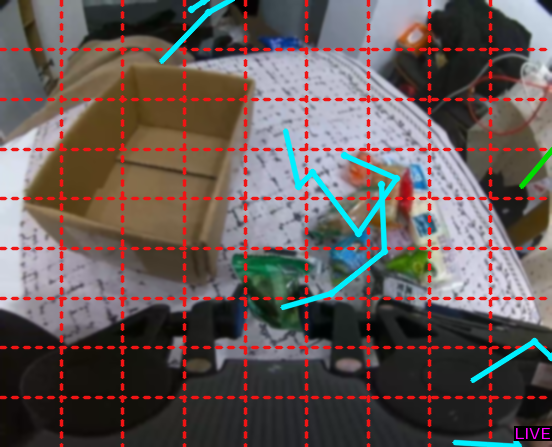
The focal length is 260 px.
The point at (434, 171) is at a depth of 33 cm.
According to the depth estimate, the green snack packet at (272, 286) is 13 cm from the camera.
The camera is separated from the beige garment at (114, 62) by 48 cm.
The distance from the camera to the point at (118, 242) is 15 cm.
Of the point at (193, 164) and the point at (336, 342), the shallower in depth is the point at (336, 342).
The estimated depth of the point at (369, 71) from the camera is 45 cm.
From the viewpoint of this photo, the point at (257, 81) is 38 cm away.
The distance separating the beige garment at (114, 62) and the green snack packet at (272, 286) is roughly 73 cm.
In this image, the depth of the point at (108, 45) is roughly 54 cm.
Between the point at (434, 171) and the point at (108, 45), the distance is 96 cm.
